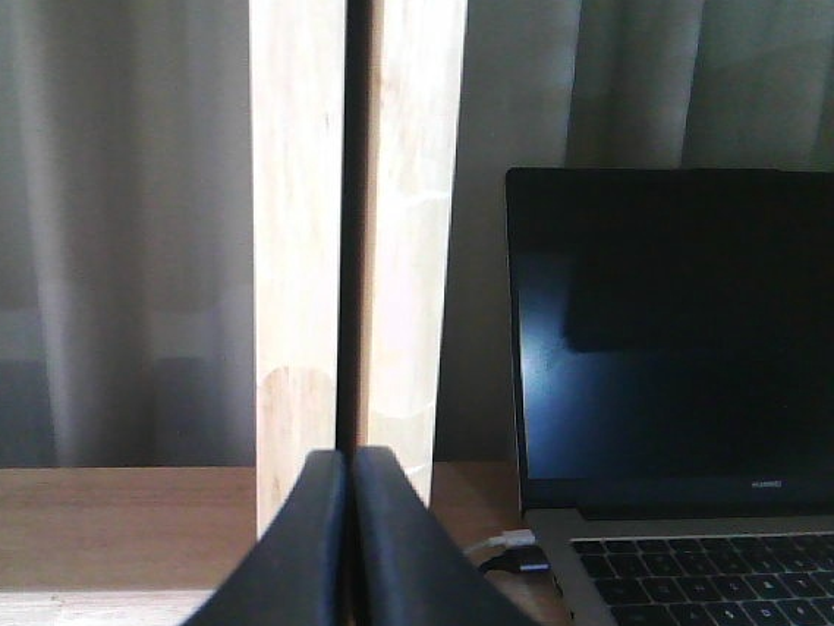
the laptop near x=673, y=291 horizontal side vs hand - Right
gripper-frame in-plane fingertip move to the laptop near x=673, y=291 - 20.9 cm right; 8.1 cm down
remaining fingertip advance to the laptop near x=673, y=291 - 32.2 cm
